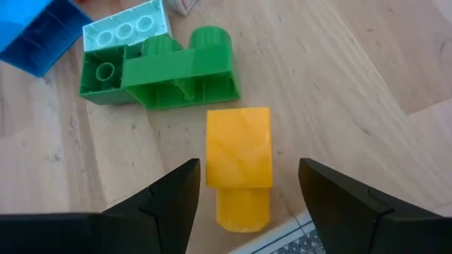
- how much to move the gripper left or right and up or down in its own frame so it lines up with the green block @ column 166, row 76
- Left by 4.3 centimetres, up by 3.9 centimetres.
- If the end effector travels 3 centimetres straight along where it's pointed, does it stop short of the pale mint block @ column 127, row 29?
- Yes.
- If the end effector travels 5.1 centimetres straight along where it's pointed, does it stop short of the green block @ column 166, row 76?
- No.
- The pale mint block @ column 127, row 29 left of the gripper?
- Yes.
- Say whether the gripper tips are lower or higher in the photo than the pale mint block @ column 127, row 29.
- Lower.
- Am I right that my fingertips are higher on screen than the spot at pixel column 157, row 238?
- Yes.
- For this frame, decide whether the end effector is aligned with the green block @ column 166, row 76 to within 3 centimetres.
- No.
